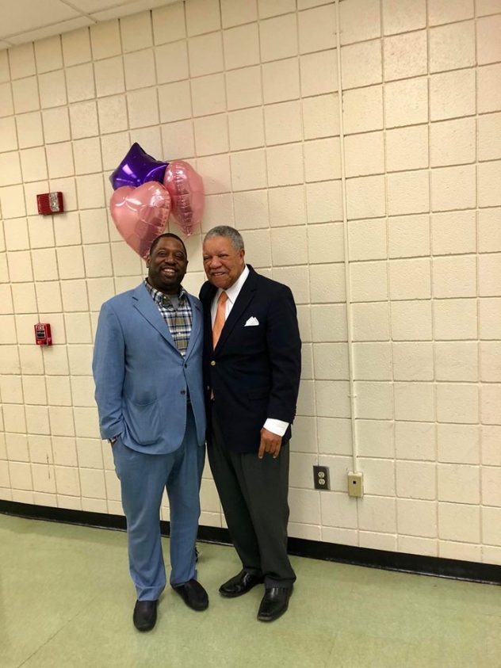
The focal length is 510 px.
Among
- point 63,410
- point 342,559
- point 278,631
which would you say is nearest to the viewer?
point 278,631

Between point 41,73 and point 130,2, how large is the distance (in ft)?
2.24

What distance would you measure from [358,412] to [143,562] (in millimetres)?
1155

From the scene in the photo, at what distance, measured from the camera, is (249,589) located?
89.6 inches

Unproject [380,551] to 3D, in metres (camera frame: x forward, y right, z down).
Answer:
(2.41, 0.62, 1.03)

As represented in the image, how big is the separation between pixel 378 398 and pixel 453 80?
137 cm

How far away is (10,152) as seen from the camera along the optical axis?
9.42 ft

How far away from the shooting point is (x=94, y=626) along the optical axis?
2111mm

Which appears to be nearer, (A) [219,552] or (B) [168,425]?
(B) [168,425]

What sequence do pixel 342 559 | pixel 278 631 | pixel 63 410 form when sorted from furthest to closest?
1. pixel 63 410
2. pixel 342 559
3. pixel 278 631

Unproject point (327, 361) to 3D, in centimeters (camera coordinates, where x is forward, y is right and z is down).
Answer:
(238, 36, 13)

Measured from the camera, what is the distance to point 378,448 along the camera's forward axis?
2.36 meters

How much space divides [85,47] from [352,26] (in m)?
1.39

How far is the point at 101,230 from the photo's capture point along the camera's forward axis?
273cm

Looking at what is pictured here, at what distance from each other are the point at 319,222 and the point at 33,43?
1.87 m

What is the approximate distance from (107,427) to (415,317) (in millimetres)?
1382

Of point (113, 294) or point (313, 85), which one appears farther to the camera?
point (113, 294)

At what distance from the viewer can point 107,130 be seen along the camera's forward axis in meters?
2.65

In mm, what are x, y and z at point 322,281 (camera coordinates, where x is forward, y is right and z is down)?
(2346, 331, -242)

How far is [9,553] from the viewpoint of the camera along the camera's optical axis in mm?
2766

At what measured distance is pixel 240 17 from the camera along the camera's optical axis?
2322 mm

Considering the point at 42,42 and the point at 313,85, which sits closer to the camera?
the point at 313,85

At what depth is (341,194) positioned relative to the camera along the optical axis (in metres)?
2.27
